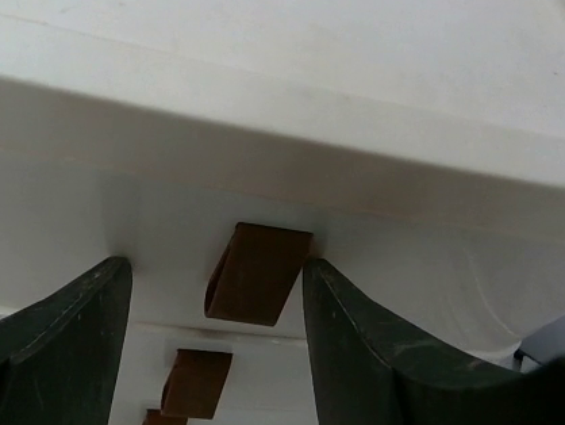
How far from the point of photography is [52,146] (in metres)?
0.110

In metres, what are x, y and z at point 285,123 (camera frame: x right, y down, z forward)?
(0.001, -0.018, 0.110)

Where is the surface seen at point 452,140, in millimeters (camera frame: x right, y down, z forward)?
(38, -16, 123)

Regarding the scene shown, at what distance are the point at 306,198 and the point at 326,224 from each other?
14mm

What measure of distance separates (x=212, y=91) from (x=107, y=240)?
0.054m

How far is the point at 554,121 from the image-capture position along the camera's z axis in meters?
0.209

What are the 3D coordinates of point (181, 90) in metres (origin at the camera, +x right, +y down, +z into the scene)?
(-0.020, -0.025, 0.106)

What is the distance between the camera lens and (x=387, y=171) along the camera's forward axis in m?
0.116

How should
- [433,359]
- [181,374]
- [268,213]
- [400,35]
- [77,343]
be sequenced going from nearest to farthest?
[433,359]
[77,343]
[268,213]
[181,374]
[400,35]

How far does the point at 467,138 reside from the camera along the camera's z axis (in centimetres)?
12.5

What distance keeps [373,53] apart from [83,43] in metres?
0.130

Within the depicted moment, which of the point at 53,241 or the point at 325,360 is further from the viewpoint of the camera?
the point at 53,241

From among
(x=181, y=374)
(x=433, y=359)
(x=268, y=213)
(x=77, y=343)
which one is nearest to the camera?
(x=433, y=359)

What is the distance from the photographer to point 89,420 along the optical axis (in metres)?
0.109

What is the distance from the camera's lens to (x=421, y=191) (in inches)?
4.81

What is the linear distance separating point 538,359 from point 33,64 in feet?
1.541

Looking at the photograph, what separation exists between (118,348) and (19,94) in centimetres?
7.1

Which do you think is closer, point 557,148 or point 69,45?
point 69,45

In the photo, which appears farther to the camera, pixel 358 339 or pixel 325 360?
pixel 325 360

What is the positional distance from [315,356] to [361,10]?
0.150 meters

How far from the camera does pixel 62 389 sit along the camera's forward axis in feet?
0.303

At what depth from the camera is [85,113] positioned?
10.3 centimetres

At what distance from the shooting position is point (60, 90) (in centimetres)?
9.9
